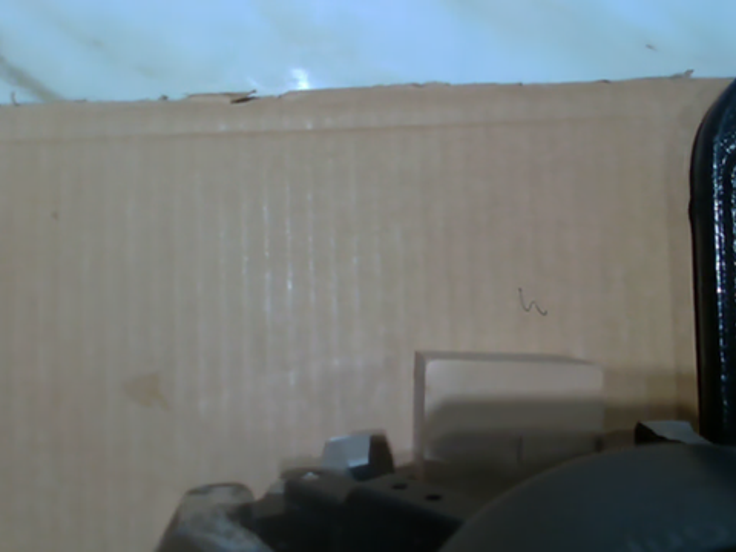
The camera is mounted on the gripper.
Guess how far the small block located at 509,407 is from the lens.
About 21.3cm from the camera.
Determine the distance from the spot at pixel 571,91 to the small block located at 509,407.
12.0cm
Compute the depth of the spot at pixel 48,82 in camera coordinates.
Depth: 25.8cm.
Need depth of the spot at pixel 571,91 from the camera.
Approximately 25.4cm.
For the log: distance between the spot at pixel 212,45 and the spot at pixel 597,172?
It comes to 14.9cm.
